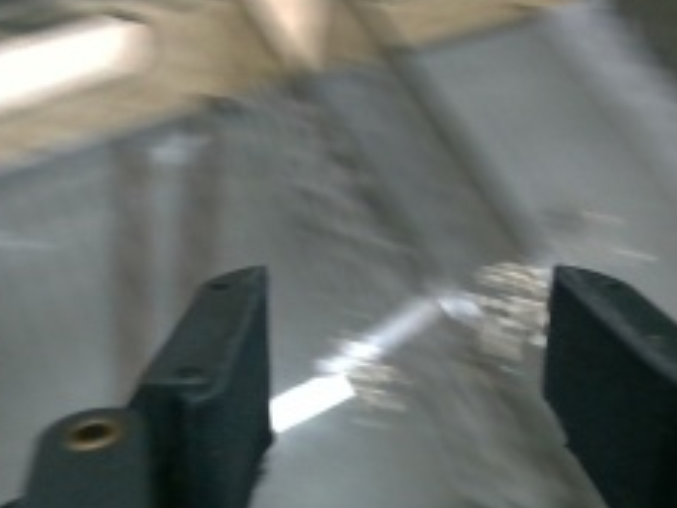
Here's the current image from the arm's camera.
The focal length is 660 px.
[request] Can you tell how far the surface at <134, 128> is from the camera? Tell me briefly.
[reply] Estimated at 0.299 metres.
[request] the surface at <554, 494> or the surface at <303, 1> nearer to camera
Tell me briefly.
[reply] Looks like the surface at <554, 494>.
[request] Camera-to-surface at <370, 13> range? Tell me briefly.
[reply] The depth is 0.323 metres.
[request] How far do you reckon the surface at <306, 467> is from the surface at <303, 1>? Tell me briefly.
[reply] Looks like 0.228 metres.
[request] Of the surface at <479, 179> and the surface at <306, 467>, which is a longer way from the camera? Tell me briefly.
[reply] The surface at <479, 179> sits farther back.
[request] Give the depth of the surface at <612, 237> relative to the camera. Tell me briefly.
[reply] I'd say 0.306 metres.
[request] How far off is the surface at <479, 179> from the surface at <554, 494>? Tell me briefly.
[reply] Close to 0.145 metres.
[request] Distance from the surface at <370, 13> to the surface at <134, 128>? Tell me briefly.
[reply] The distance is about 0.126 metres.
